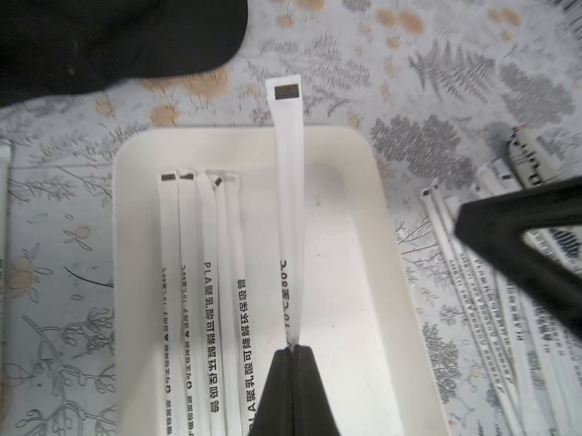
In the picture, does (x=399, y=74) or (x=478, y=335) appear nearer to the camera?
(x=478, y=335)

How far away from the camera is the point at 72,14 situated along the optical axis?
152 millimetres

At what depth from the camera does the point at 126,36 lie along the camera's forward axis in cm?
17.9

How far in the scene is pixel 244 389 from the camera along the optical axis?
0.532 ft

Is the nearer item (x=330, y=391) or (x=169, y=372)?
(x=169, y=372)

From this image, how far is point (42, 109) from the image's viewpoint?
0.183 metres

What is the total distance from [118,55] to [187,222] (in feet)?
0.419

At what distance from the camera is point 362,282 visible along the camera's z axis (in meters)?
0.208

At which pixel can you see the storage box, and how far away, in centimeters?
(347, 265), 20.8 centimeters

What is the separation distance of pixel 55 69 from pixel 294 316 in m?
0.233

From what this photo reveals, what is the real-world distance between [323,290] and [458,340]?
0.136 m

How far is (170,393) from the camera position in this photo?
150mm

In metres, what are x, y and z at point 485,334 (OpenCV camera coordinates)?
(0.180, 0.101, 0.228)

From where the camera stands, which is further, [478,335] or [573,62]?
[573,62]

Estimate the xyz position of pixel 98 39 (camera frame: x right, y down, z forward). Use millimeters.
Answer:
(-131, -114, 166)

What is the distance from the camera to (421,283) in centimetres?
22.6

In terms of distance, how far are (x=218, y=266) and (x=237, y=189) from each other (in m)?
0.059

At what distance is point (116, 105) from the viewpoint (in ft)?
0.650
